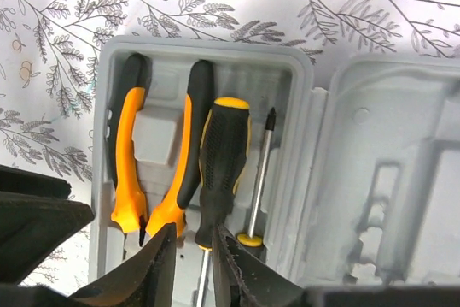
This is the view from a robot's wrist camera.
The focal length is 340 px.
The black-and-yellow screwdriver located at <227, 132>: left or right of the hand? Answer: right
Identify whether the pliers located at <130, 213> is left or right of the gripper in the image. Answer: left
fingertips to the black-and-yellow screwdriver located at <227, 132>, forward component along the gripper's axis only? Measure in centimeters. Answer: 5
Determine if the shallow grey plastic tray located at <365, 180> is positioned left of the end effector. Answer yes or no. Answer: no
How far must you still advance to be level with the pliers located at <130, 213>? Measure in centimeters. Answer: 4
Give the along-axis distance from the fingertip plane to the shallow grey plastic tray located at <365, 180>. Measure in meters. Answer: 0.04
